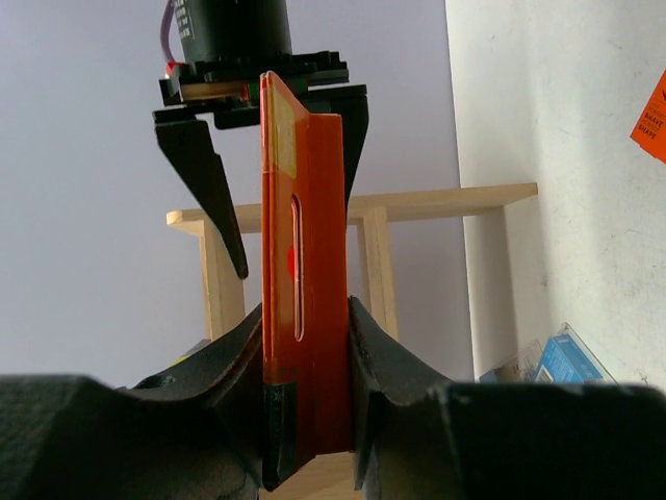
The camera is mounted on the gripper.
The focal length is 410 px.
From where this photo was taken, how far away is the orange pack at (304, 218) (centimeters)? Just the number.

11.8

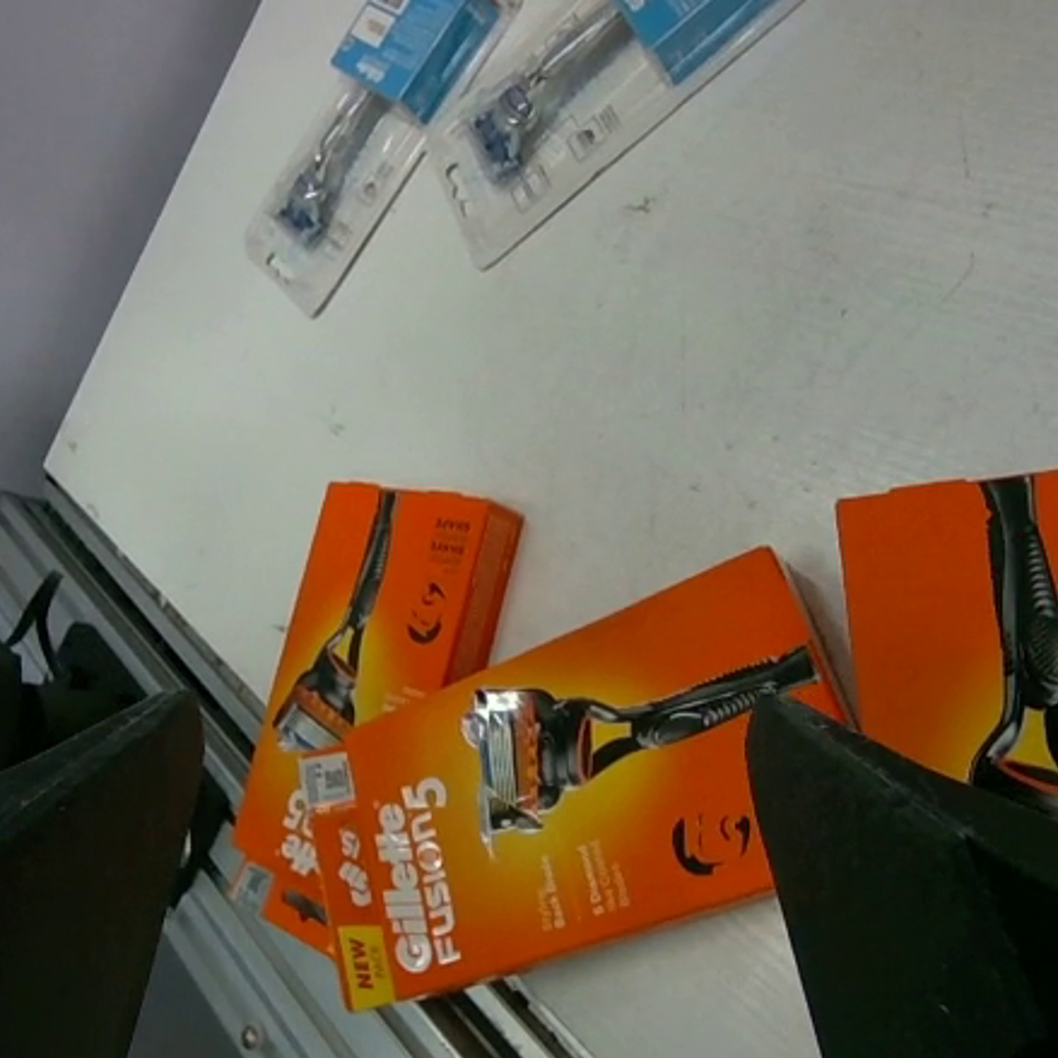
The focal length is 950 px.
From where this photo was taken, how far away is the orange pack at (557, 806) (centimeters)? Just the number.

31.7

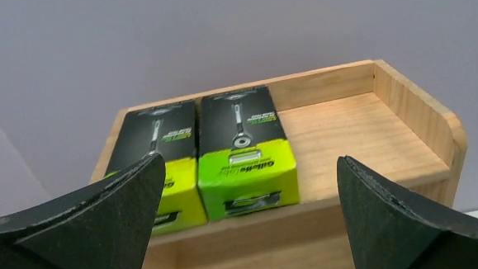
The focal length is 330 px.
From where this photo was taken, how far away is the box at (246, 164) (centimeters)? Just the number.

32.7

